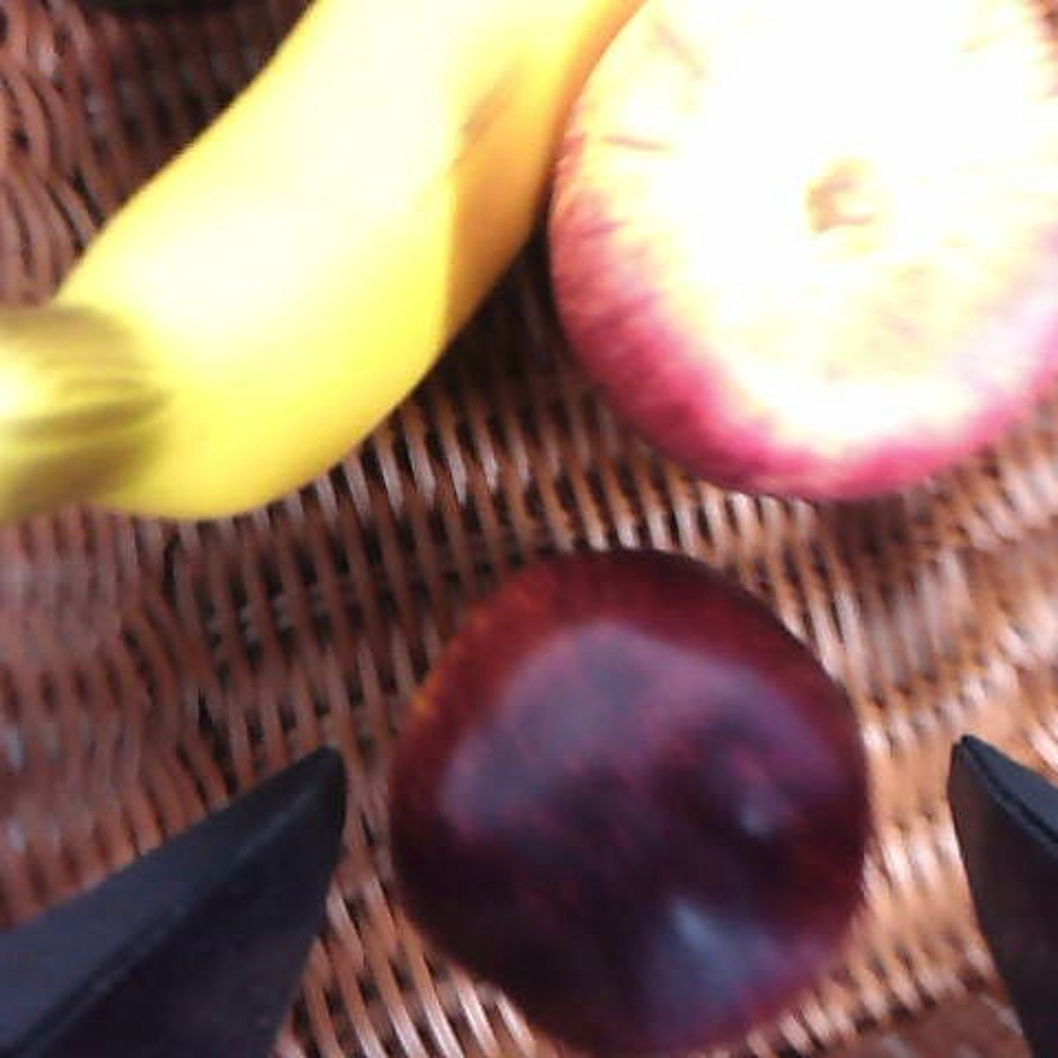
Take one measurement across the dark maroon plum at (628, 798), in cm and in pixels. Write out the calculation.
Actual size ~ 5.6 cm
Edges: (445, 652), (829, 959)
Size in the image = sqrt((829 - 445)**2 + (959 - 652)**2) = 492 px
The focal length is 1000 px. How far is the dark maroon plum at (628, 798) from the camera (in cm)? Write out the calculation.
Distance = focal length * actual size / size in the image = 1000 * 5.6 / 492 = 11.4 cm
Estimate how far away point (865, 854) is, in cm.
11.7
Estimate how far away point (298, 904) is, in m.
0.109
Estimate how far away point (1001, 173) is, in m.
0.113
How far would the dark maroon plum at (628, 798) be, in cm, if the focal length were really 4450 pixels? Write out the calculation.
Distance = focal length * actual size / size in the image = 4450 * 5.6 / 492 = 50.7 cm
